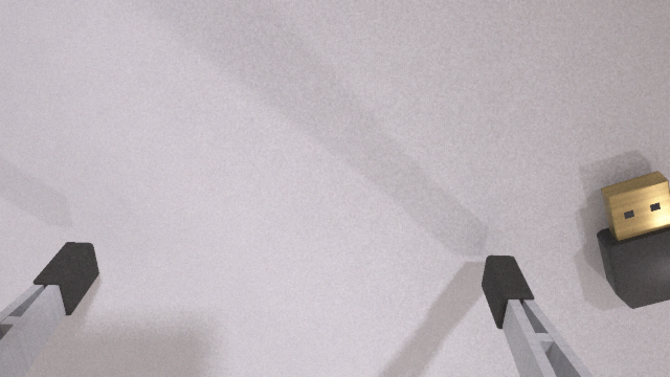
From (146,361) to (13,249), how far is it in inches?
1.85

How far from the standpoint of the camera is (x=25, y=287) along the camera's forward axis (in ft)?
0.463

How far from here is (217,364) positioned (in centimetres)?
15.2

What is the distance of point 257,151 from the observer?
0.118 metres

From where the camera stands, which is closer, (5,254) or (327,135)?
(327,135)

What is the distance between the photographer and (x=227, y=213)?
0.415ft

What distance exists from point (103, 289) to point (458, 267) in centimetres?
9.2

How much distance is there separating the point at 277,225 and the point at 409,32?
0.054 meters

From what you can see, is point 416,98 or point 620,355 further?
point 620,355

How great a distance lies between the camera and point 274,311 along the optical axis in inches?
5.54

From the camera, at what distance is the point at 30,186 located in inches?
4.96

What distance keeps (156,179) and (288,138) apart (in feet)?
0.108

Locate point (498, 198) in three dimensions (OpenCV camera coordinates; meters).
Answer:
(0.037, 0.002, 0.121)

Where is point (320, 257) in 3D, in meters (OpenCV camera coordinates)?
(-0.003, 0.017, 0.131)

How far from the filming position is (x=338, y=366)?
14.9 cm

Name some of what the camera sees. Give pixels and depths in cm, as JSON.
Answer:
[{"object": "plug", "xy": [638, 239], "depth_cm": 11.6}]

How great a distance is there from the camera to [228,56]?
10.8cm
